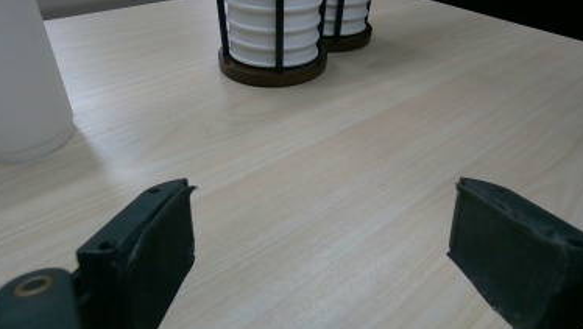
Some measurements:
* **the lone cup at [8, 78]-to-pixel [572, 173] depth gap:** 30 mm
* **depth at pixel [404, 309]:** 149 mm
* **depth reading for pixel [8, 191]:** 201 mm
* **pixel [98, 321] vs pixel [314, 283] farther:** Pixel [314, 283]
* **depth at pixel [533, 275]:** 68 mm
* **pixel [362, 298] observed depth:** 153 mm
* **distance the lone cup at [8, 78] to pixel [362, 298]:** 225 mm
